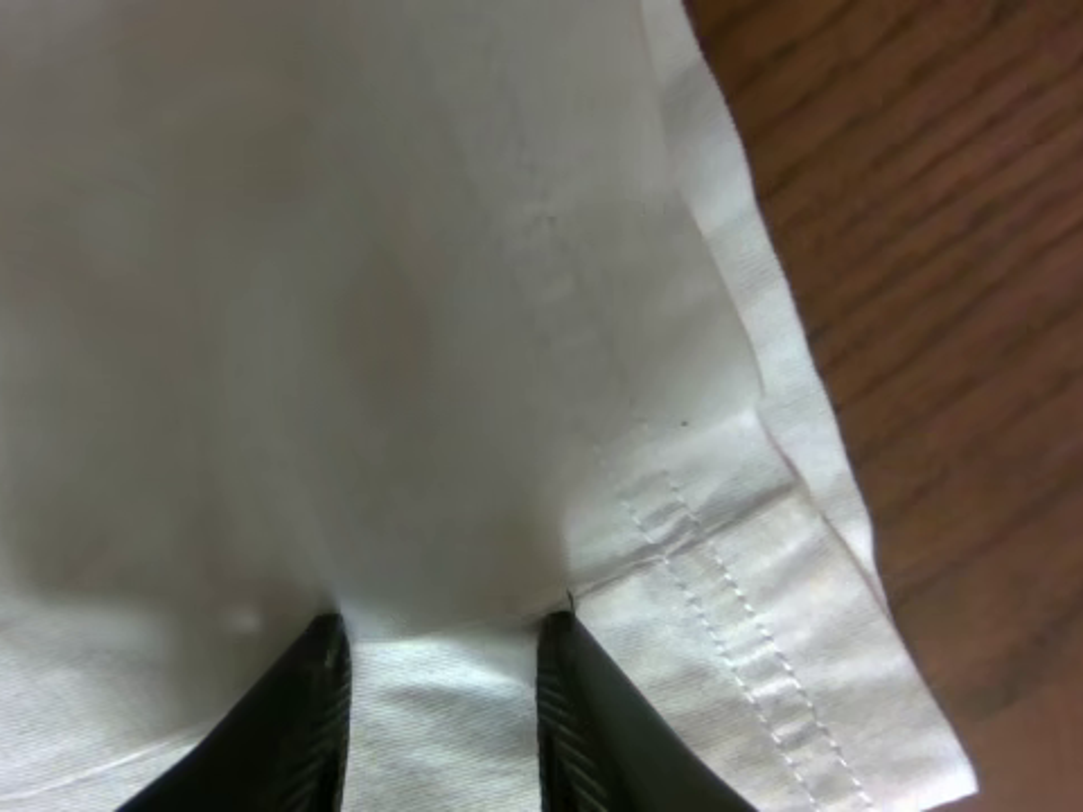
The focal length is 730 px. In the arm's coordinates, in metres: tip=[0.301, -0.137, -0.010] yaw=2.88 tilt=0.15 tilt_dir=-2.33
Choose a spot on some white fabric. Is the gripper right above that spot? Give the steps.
White fabric: at (260, 312)
Where the gripper would land: (439, 658)
Gap right in the picture: about -0.021 m
Gap up in the picture: about 0.046 m
Picture right, in the arm's axes = (cos(yaw), sin(yaw)) = (cos(2.88), sin(2.88)) = (-0.966, 0.259)
Picture up, in the arm's axes = (-sin(yaw), cos(yaw)) = (-0.259, -0.966)
Move = gap right * picture right + gap up * picture up = -0.021 * (-0.966, 0.259) + 0.046 * (-0.259, -0.966) = (0.008, -0.050) m
Goal = tip + move = (0.301, -0.137) + (0.008, -0.050) = (0.309, -0.187) m
Distance to move = sqrt(0.008^2 + (-0.050)^2) = 0.051 m
Lined up (within 0.02 m)? 0.051 >= 0.02, so no
